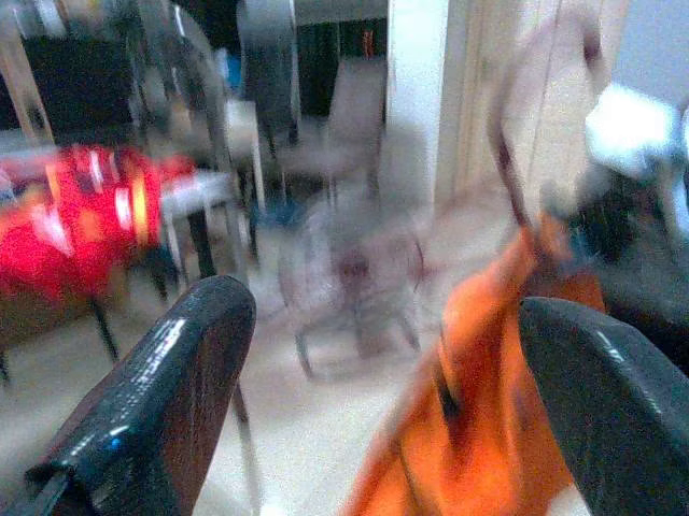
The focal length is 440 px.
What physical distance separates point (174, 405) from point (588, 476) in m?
0.07

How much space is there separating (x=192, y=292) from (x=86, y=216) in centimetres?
70.5

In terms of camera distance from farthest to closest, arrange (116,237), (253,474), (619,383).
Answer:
(253,474) > (116,237) > (619,383)

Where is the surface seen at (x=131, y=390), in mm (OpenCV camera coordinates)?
(-30, 19, 61)

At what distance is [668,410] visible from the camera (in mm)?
62

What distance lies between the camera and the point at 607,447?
71 mm

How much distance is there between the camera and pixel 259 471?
1.02m

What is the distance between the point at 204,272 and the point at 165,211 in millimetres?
192

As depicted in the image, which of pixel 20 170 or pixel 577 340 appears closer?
pixel 577 340

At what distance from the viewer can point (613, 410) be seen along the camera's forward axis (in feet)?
0.23

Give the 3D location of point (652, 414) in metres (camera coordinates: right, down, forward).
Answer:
(0.044, 0.023, 0.062)

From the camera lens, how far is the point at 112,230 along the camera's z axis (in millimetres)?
691

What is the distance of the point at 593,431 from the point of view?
0.07 meters

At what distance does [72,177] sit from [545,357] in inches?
33.28

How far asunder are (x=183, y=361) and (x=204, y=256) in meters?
0.92

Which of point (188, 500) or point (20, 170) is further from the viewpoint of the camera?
point (20, 170)

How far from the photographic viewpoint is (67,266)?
24.76 inches

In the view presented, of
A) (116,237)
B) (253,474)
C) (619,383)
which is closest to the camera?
(619,383)

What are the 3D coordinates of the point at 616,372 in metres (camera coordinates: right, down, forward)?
(0.043, 0.019, 0.069)

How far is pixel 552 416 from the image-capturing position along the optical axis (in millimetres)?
88

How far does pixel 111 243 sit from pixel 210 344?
707 millimetres

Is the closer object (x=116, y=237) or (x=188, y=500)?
(x=188, y=500)

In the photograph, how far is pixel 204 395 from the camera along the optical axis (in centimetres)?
7.3
